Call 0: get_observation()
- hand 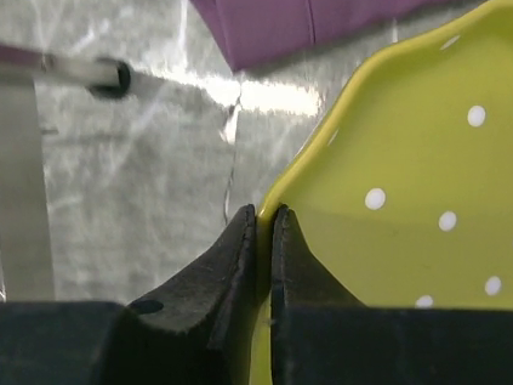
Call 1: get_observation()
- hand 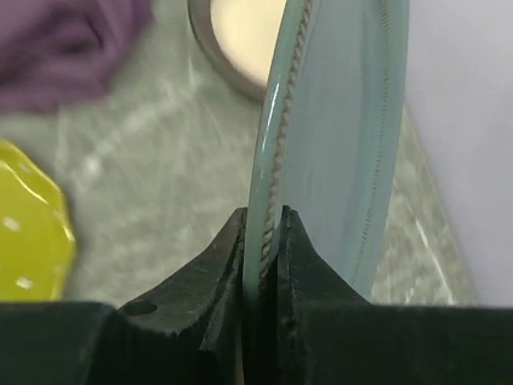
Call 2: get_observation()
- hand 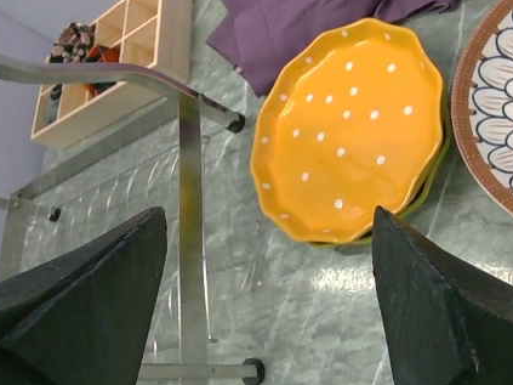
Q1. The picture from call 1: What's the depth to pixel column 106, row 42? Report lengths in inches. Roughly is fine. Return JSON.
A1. {"answer_in": 17}

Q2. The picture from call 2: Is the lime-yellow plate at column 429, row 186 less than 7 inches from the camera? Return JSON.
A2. {"answer": false}

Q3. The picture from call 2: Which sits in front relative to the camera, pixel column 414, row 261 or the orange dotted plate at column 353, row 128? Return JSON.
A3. {"answer": "pixel column 414, row 261"}

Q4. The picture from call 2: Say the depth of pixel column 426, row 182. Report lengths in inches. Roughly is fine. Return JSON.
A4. {"answer_in": 14}

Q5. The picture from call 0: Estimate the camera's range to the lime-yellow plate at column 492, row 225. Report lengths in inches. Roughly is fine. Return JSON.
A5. {"answer_in": 7}

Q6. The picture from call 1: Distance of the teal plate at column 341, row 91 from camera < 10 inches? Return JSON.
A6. {"answer": true}

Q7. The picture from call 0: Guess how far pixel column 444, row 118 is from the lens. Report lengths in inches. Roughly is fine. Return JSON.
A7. {"answer_in": 6}

